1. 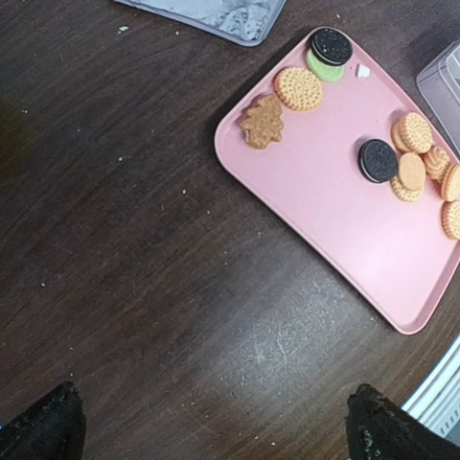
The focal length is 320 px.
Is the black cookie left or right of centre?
Right.

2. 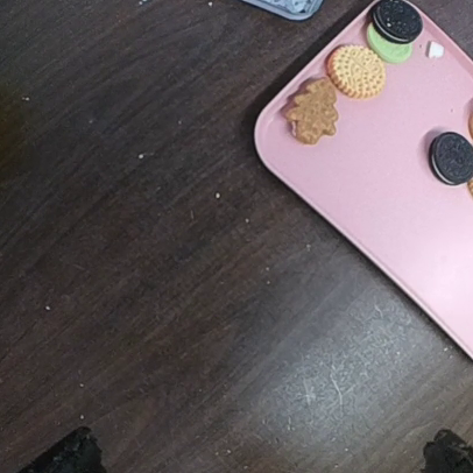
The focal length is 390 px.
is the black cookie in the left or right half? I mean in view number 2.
Right.

